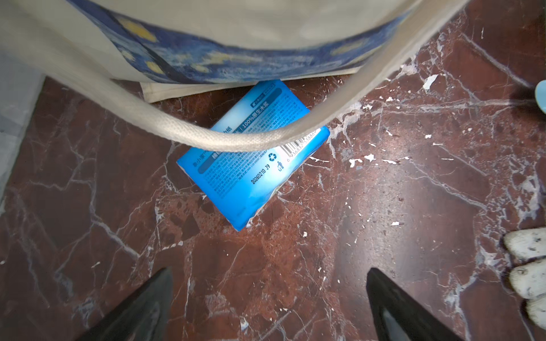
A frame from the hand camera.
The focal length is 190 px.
How far off is the spot at (153, 158) from whoever took this picture? Answer in a sentence.
Relative to the camera, the spot at (153, 158) sits at a depth of 10.3 in.

Guess how far the spot at (413, 212) is from the lens. Answer in a sentence.
In this image, the depth of the spot at (413, 212) is roughly 9.5 in.

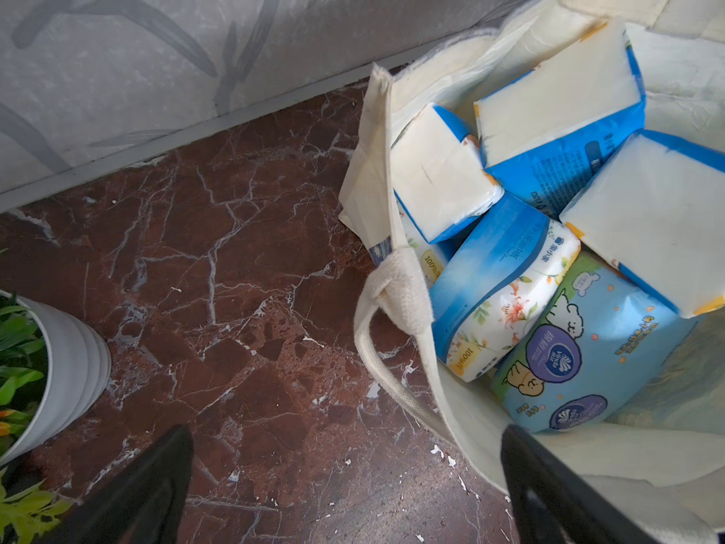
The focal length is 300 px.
How far off is the spot at (689, 46) from whoever took this picture? Answer in a sentence.
Relative to the camera, the spot at (689, 46) sits at a depth of 8.9 in.

Guess how far the spot at (394, 262) is from the lens. Answer in a sentence.
In this image, the depth of the spot at (394, 262) is roughly 5.6 in.

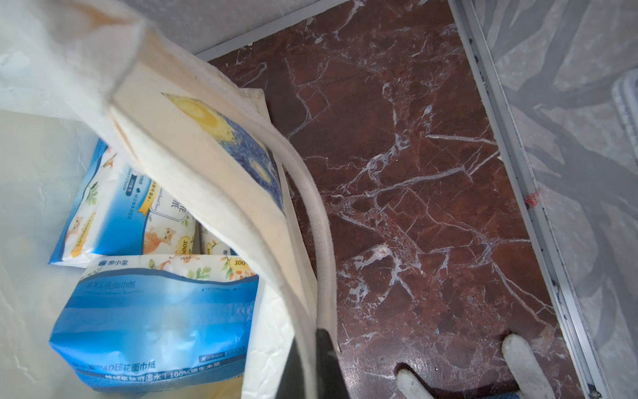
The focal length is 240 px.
How far off is the spot at (356, 164) from whoever took this picture? Answer in a sentence.
Relative to the camera, the spot at (356, 164) sits at a depth of 13.4 in.

Guess how far the spot at (170, 218) is from the lens. Answer in a sentence.
In this image, the depth of the spot at (170, 218) is roughly 8.8 in.

